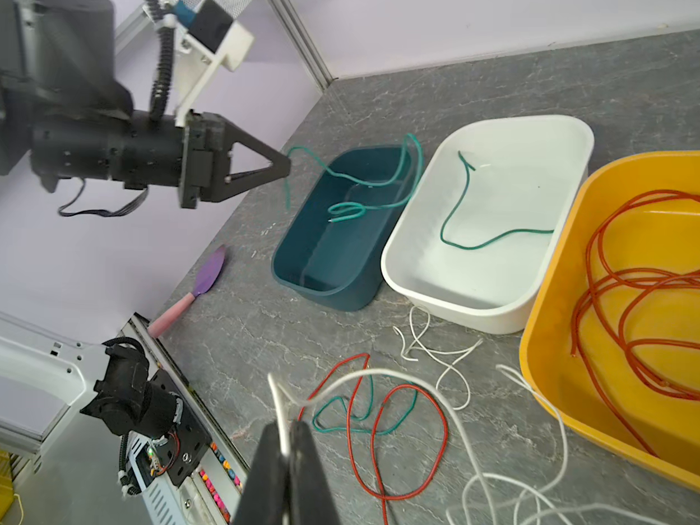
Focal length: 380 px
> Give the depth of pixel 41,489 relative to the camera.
61.5 cm.
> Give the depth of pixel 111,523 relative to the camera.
51.3 cm.
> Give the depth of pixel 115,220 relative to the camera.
70.6 cm.
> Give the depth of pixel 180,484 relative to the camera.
49.4 cm.
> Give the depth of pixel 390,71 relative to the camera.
84.6 cm.
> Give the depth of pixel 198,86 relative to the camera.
27.5 cm.
